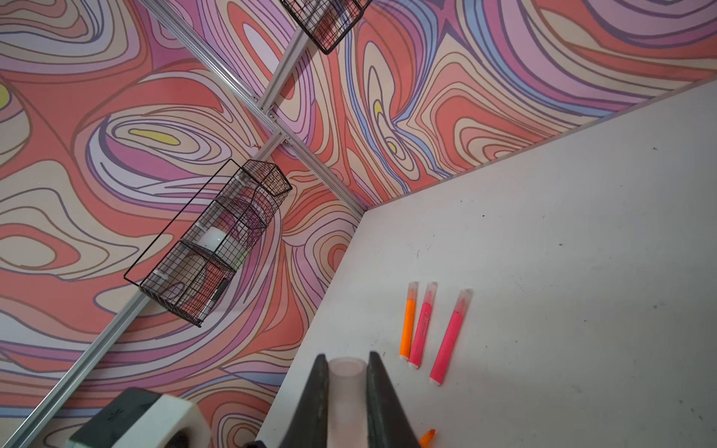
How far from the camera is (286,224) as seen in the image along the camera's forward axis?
2.560 feet

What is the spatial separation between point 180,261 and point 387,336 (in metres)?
0.491

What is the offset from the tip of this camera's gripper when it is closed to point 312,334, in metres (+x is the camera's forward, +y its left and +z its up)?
(0.564, 0.090, -0.220)

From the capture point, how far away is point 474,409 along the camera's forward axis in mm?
299

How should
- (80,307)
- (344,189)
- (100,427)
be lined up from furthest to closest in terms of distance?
(344,189) → (80,307) → (100,427)

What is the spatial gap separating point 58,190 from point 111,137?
0.145m

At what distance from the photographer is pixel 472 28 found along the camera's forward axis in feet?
1.420

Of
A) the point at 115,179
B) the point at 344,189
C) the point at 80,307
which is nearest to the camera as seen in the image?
the point at 80,307

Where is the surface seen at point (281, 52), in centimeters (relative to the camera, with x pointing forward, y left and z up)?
(62.5, 16.1, 39.7)

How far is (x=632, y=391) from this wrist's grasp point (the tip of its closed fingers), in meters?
0.298

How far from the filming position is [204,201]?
654 millimetres

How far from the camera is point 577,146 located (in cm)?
41.8

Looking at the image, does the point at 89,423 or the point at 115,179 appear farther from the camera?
the point at 115,179

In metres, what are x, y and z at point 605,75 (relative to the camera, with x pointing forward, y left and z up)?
(0.400, -0.414, 0.221)

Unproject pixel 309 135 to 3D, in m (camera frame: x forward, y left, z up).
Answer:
(0.805, 0.117, 0.263)

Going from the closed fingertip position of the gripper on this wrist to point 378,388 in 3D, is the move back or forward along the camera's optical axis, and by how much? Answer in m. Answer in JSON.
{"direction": "back", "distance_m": 0.025}

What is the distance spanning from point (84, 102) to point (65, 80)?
52mm

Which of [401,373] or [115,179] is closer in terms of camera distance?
[401,373]

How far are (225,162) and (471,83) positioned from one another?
626mm

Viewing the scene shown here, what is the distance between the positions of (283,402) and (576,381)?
55.1 cm

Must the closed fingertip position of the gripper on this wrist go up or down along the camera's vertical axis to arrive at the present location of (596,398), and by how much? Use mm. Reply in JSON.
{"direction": "down", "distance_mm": 102}

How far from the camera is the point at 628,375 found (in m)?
0.230

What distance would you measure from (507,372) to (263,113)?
2.646 feet

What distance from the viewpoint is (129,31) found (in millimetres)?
626

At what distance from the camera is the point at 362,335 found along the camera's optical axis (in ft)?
1.700

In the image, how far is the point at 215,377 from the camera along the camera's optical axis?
2.002 feet

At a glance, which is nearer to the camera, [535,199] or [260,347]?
[535,199]
